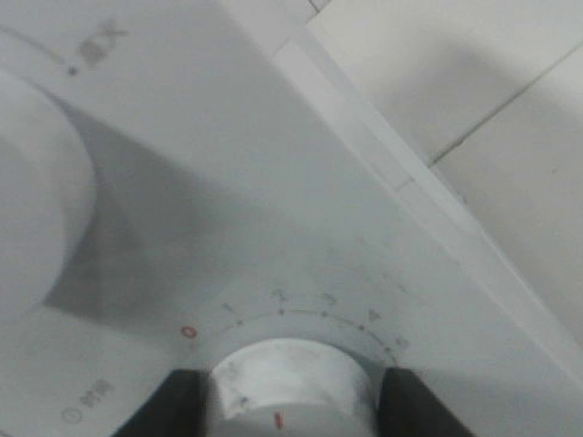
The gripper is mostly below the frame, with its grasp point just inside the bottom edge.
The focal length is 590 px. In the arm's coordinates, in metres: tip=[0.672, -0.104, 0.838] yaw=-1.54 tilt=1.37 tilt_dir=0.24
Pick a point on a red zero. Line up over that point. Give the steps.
Red zero: pixel (187, 331)
Where the gripper would land: (287, 416)
Gap right in the picture ≈ 0.000 m
Gap up in the picture ≈ 0.006 m
Picture right, in the arm's axes = (cos(yaw), sin(yaw)) = (cos(-1.54), sin(-1.54)) = (0.031, -1.000)
Picture up, in the arm's axes = (-sin(yaw), cos(yaw)) = (1.000, 0.031)
Move = gap right × picture right + gap up × picture up = 0.000 × (0.031, -1.000) + 0.006 × (1.000, 0.031) = (0.006, 0.000) m
Goal = tip + move = (0.672, -0.104) + (0.006, 0.000) = (0.678, -0.104) m
Distance to move = √(0.006² + 0.000²) = 0.006 m
Lined up before the move (within 0.02 m)? 0.006 < 0.02, so yes
